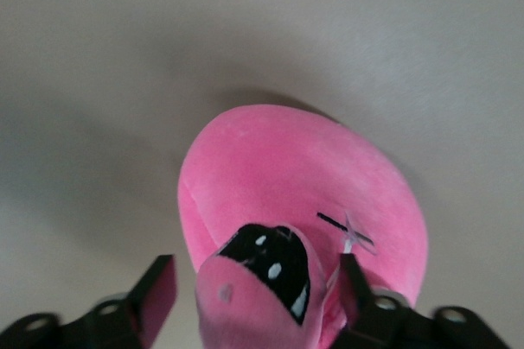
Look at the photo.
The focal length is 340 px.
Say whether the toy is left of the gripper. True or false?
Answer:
false
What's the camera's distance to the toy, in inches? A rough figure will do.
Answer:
approx. 7 inches
